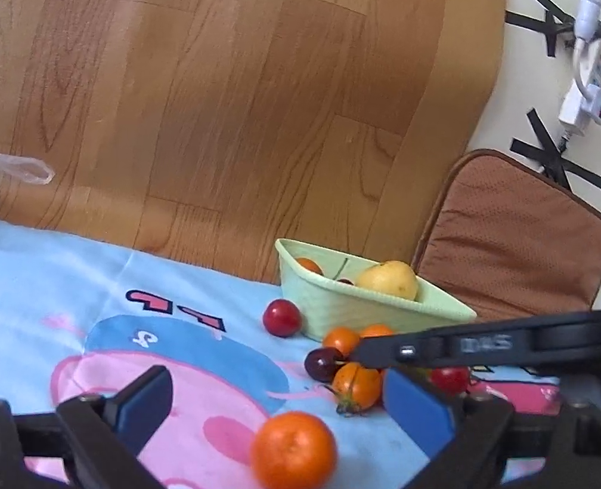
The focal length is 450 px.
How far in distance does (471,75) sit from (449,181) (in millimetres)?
135

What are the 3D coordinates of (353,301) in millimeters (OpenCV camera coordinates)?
(40, 42, 330)

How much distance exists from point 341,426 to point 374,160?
1.124 ft

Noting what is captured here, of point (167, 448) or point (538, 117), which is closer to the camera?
point (167, 448)

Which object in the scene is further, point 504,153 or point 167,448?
point 504,153

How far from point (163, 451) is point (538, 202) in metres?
0.562

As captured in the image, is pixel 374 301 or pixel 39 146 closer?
pixel 374 301

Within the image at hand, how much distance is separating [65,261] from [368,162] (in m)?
0.344

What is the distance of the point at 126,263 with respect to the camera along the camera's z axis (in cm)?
38.7

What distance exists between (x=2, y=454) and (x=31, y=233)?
0.383 meters

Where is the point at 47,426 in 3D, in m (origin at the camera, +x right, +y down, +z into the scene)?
(-0.056, 0.039, 0.081)

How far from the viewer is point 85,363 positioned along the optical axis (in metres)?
0.219

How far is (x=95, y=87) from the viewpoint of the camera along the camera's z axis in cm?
42.6

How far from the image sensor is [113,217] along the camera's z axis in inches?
18.09

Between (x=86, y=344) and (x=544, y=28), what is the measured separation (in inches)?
25.61

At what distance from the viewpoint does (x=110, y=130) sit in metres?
0.444

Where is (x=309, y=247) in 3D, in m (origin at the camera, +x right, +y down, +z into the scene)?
(0.010, 0.003, 0.493)

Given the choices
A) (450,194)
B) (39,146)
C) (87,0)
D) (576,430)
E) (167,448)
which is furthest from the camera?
(450,194)

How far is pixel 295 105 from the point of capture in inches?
18.36

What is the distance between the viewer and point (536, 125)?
54.2 centimetres

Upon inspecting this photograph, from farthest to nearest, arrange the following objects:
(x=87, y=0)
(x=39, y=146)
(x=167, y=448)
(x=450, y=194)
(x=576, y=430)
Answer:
(x=450, y=194)
(x=39, y=146)
(x=87, y=0)
(x=167, y=448)
(x=576, y=430)

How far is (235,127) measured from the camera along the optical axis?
46.6 cm

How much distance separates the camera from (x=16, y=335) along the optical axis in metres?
0.216
